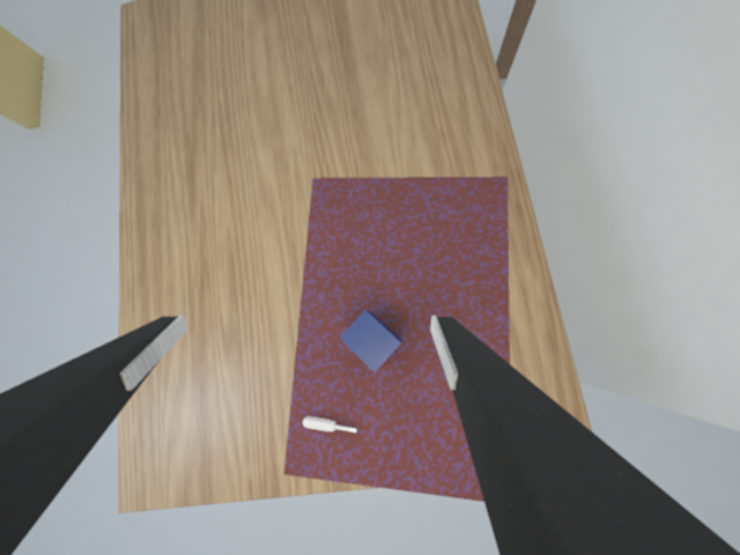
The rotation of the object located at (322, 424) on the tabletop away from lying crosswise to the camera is 7 degrees.
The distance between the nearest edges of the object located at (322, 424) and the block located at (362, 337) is 9.1 cm.
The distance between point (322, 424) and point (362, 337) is 15.4 cm.
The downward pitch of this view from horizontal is 78 degrees.
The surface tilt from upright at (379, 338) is 90 degrees.
